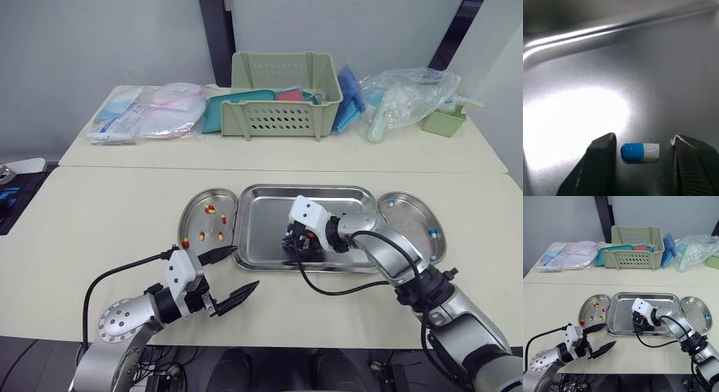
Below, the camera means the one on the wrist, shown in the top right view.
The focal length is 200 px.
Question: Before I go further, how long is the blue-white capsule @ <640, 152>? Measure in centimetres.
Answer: 1.9

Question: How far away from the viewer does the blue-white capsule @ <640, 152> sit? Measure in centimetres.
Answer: 9.8

